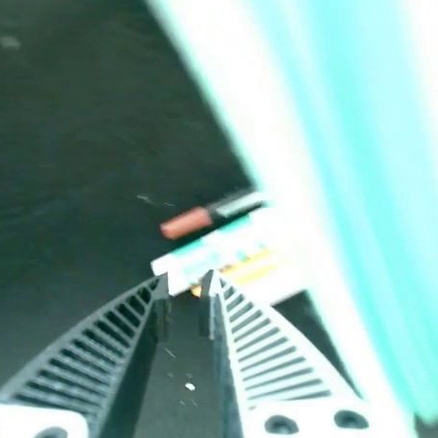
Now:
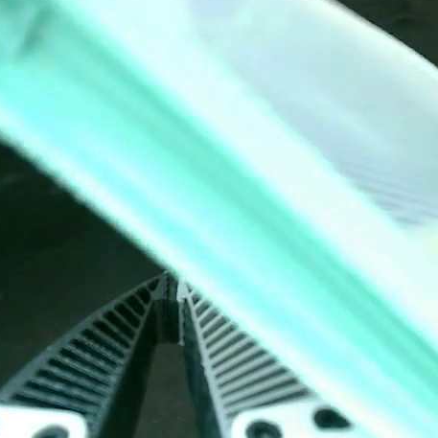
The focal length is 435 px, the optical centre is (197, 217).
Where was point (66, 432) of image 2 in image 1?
on the gripper
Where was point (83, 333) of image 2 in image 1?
on the gripper
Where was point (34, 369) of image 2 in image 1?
on the gripper
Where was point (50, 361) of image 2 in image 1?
on the gripper
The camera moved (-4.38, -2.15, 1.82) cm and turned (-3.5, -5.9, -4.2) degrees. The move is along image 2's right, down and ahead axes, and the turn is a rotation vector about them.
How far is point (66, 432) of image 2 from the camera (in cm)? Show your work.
Same point in image 1: it moves with the camera, so can't triangulate
Depth by eye: about 7.3 cm
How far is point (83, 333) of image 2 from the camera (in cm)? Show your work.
Same point in image 1: it moves with the camera, so can't triangulate
Depth by eye: about 10.3 cm
